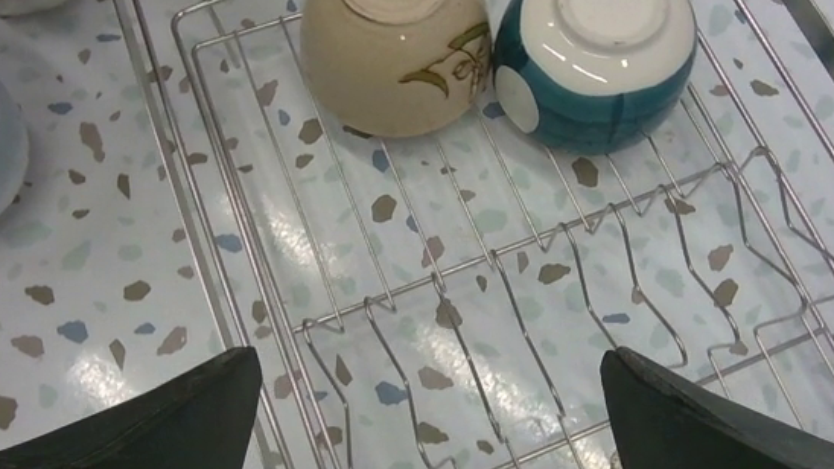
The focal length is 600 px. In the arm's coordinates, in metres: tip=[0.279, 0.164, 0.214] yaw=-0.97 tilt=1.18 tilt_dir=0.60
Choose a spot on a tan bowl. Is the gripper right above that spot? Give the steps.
Tan bowl: pixel (396, 22)
Where the gripper would land: (432, 425)
Error right in the image ≈ -0.018 m
Error up in the image ≈ 0.191 m
Image right, in the arm's axes = (cos(yaw), sin(yaw)) = (cos(-0.97), sin(-0.97)) = (0.565, -0.825)
Image up, in the arm's axes = (-sin(yaw), cos(yaw)) = (0.825, 0.565)
Move = error right × image right + error up × image up = -0.018 × (0.565, -0.825) + 0.191 × (0.825, 0.565) = (0.147, 0.123) m
New position = tip + move = (0.279, 0.164) + (0.147, 0.123) = (0.426, 0.287) m
Distance to move = √(0.147² + 0.123²) = 0.192 m
Lined up (within 0.02 m)? 0.192 ≥ 0.02, so no
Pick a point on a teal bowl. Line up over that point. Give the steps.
Teal bowl: pixel (595, 40)
Where the gripper would land: (432, 425)
Error right in the image ≈ 0.083 m
Error up in the image ≈ 0.181 m
Image right, in the arm's axes = (cos(yaw), sin(yaw)) = (cos(-0.97), sin(-0.97)) = (0.565, -0.825)
Image up, in the arm's axes = (-sin(yaw), cos(yaw)) = (0.825, 0.565)
Move = error right × image right + error up × image up = 0.083 × (0.565, -0.825) + 0.181 × (0.825, 0.565) = (0.196, 0.034) m
New position = tip + move = (0.279, 0.164) + (0.196, 0.034) = (0.475, 0.198) m
Distance to move = √(0.196² + 0.034²) = 0.199 m
Lined up before moving (within 0.02 m)? 0.199 ≥ 0.02, so no
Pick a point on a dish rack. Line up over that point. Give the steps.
Dish rack: pixel (432, 288)
Where the gripper would land: (432, 425)
Error right in the image ≈ 0.000 m
Error up in the image ≈ 0.080 m
Image right, in the arm's axes = (cos(yaw), sin(yaw)) = (cos(-0.97), sin(-0.97)) = (0.565, -0.825)
Image up, in the arm's axes = (-sin(yaw), cos(yaw)) = (0.825, 0.565)
Move = error right × image right + error up × image up = 0.000 × (0.565, -0.825) + 0.080 × (0.825, 0.565) = (0.066, 0.045) m
New position = tip + move = (0.279, 0.164) + (0.066, 0.045) = (0.345, 0.209) m
Distance to move = √(0.066² + 0.045²) = 0.080 m
Lined up before moving (within 0.02 m)? 0.080 ≥ 0.02, so no
